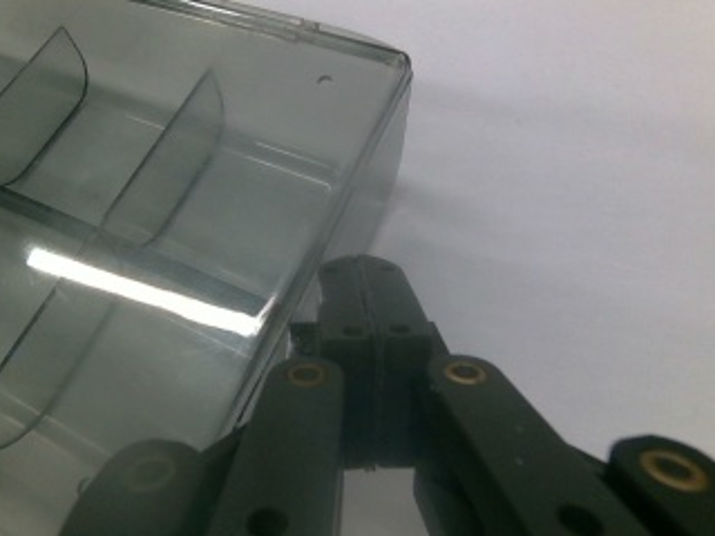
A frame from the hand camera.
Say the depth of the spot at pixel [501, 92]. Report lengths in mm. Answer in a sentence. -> The estimated depth of the spot at pixel [501, 92] from the camera is 168 mm.
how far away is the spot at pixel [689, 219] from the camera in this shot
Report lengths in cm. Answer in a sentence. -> Measured from the camera, the spot at pixel [689, 219] is 14.7 cm away.
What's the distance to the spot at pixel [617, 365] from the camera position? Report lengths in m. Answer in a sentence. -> Measured from the camera, the spot at pixel [617, 365] is 0.130 m away.
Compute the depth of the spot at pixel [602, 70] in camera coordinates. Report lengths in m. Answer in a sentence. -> The range from the camera to the spot at pixel [602, 70] is 0.171 m.
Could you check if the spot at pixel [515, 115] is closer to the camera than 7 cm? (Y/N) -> N
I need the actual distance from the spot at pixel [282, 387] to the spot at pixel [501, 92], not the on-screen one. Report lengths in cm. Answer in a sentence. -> The direct distance between the spot at pixel [282, 387] and the spot at pixel [501, 92] works out to 13.9 cm.
